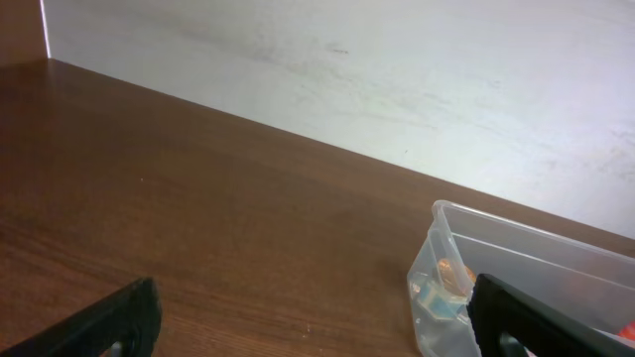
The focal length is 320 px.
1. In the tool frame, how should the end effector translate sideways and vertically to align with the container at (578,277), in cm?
Right by 28.8 centimeters / down by 18.1 centimeters.
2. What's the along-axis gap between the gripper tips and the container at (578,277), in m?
0.199 meters.
